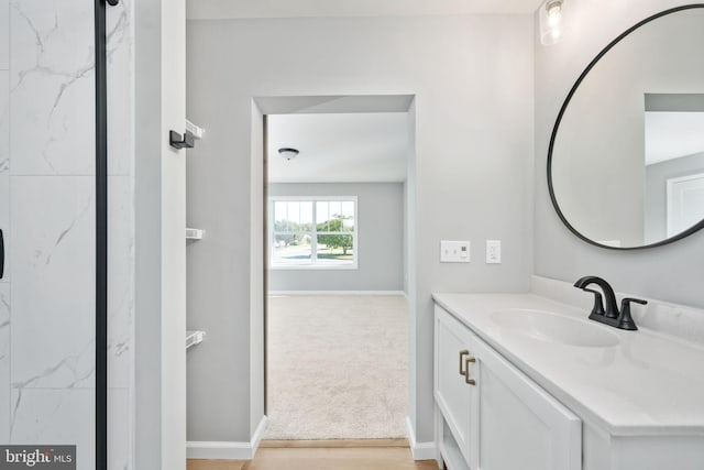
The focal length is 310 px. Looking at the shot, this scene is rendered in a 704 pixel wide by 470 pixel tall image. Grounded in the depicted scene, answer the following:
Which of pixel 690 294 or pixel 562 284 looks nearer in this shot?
pixel 690 294

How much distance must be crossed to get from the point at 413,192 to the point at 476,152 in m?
0.43

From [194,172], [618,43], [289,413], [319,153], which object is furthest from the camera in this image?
[319,153]

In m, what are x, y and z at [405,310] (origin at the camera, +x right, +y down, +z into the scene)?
(0.95, 1.35, 5.55)

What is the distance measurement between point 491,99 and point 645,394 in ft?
5.36

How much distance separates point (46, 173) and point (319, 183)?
20.6 ft

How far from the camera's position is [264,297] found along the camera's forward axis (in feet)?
6.82

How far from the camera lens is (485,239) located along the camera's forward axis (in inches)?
72.4

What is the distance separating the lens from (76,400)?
936 mm

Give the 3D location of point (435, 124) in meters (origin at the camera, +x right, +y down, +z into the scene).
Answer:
(0.48, -0.64, 1.81)

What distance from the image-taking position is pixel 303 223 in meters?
7.26

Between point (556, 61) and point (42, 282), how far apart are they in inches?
93.0

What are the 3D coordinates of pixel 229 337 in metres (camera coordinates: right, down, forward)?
(-0.71, 0.59, 1.82)

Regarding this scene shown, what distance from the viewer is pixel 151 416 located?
3.14ft

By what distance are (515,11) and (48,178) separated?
2.33 meters

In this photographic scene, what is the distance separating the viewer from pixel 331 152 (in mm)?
4574

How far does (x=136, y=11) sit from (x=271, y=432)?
2.21m

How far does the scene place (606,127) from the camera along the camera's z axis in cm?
131

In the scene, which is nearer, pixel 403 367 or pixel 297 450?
pixel 297 450

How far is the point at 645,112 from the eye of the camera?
1144 mm

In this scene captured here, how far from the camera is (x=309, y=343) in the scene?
12.3 ft

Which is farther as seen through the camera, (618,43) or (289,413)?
(289,413)

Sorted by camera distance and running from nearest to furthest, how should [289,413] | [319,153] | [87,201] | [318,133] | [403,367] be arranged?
1. [87,201]
2. [289,413]
3. [403,367]
4. [318,133]
5. [319,153]
